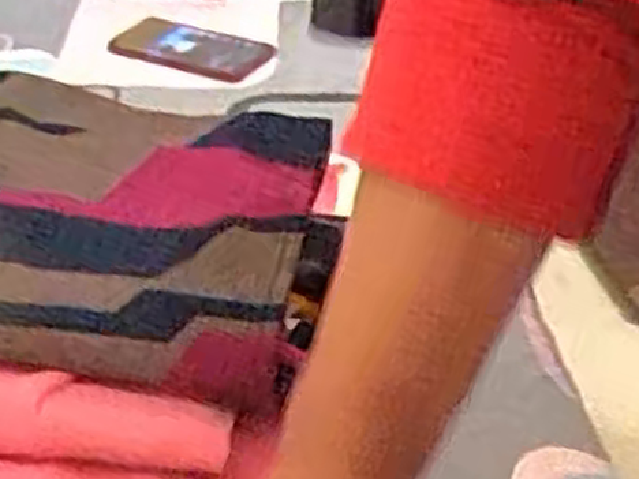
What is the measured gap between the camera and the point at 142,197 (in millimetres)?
690

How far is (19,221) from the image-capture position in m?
0.690

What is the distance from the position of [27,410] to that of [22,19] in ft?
3.278

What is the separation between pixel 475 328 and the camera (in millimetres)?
384

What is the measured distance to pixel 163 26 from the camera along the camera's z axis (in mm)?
1133

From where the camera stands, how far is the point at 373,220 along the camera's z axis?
0.388 meters

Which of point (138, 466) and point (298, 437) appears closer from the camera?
point (298, 437)

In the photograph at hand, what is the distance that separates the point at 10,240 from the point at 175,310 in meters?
0.120

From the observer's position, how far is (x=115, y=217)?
0.677 metres

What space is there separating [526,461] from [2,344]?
30.2cm

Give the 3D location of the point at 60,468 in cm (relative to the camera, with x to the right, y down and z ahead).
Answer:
(-14.2, 12.5, 58.6)

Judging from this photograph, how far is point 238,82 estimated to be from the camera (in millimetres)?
1075

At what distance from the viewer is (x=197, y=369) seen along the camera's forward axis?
1.989ft

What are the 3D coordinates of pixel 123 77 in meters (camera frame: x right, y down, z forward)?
(-0.193, -0.158, 1.091)

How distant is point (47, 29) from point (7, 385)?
40.11 inches

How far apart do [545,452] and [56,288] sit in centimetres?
29.8

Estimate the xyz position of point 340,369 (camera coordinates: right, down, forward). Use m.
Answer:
(0.007, 0.045, 0.375)

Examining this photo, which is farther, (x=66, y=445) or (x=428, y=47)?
(x=66, y=445)

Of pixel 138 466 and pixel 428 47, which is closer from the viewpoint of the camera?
pixel 428 47

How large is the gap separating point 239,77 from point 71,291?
489 mm

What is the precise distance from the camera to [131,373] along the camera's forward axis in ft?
1.987
